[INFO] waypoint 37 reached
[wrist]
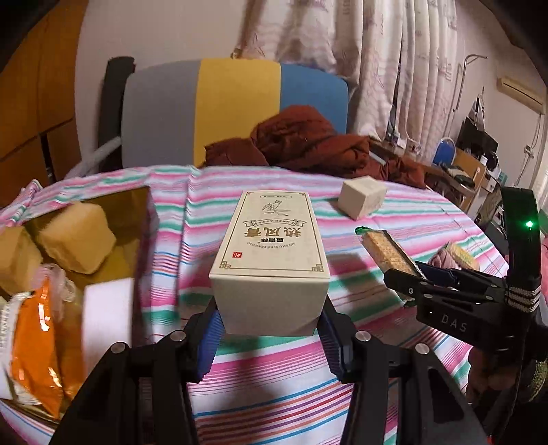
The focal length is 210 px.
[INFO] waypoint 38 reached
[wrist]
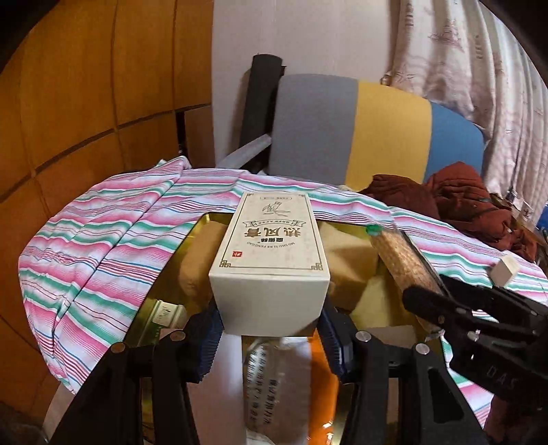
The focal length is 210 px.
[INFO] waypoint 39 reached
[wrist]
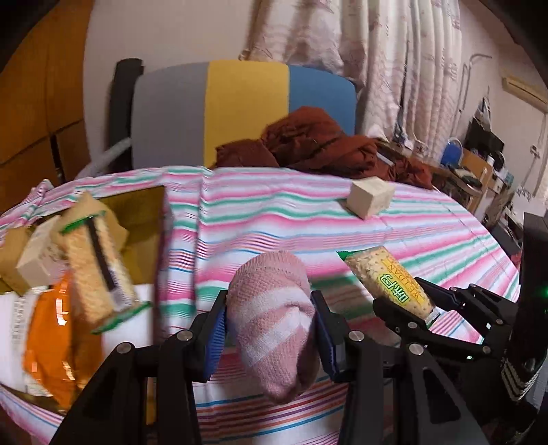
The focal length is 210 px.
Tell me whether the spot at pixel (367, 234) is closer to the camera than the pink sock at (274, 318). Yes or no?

no

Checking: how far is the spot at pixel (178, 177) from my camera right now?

37.6 cm

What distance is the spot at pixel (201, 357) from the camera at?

6.8 cm

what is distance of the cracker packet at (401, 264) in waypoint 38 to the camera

12.9 cm

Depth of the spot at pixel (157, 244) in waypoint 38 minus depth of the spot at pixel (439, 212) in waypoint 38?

-12.4 cm

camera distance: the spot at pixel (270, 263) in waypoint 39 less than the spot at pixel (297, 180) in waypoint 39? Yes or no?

yes

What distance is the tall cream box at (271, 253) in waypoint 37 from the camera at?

10.3 cm

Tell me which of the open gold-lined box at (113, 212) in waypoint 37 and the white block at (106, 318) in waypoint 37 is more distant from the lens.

the open gold-lined box

